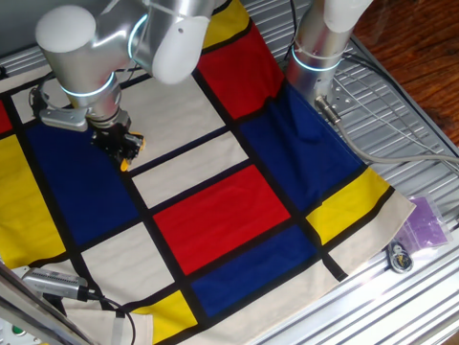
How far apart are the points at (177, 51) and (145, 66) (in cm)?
6.5
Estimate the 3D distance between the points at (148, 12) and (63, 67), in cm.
16.4
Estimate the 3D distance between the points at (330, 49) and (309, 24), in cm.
7.7
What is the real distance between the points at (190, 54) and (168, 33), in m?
0.053
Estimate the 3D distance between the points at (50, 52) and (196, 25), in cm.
23.2
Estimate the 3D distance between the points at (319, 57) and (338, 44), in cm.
5.1
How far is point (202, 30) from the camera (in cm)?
70.5
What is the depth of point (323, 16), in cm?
94.0
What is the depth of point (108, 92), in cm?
80.5
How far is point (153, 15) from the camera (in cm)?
69.6
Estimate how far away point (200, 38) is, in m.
0.715
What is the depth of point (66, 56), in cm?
69.1
